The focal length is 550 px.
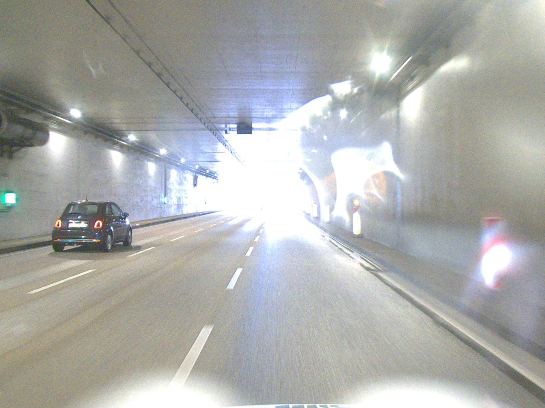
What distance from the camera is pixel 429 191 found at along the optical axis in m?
13.0

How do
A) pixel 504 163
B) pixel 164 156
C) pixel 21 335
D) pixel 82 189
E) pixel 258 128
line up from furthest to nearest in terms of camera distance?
pixel 164 156 → pixel 258 128 → pixel 82 189 → pixel 504 163 → pixel 21 335

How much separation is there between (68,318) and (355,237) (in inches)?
624

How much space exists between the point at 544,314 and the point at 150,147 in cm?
3444

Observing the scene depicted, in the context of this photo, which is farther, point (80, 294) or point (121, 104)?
point (121, 104)

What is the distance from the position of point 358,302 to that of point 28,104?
1587 cm

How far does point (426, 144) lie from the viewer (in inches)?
524

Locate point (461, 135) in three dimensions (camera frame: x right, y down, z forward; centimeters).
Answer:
(370, -128, 1065)

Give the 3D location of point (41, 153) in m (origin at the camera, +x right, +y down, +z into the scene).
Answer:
(-8.72, -1.81, 21.07)

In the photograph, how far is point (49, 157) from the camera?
854 inches

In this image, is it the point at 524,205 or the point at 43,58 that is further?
the point at 43,58

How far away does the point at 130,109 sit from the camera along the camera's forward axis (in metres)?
22.9

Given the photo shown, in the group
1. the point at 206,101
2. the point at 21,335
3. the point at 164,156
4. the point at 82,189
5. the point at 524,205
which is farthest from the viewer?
the point at 164,156

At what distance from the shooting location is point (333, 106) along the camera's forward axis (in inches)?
868

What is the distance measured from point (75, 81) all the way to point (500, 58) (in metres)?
13.4

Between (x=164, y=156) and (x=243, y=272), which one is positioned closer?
(x=243, y=272)

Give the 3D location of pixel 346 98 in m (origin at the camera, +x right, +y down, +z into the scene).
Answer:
(2.74, -3.75, 20.32)

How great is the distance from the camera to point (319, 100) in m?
20.5

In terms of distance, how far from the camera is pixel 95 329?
6.53 metres

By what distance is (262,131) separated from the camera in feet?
97.4

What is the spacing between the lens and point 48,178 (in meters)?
21.7

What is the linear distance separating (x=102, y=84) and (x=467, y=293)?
45.2 feet

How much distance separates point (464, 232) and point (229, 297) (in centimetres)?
486
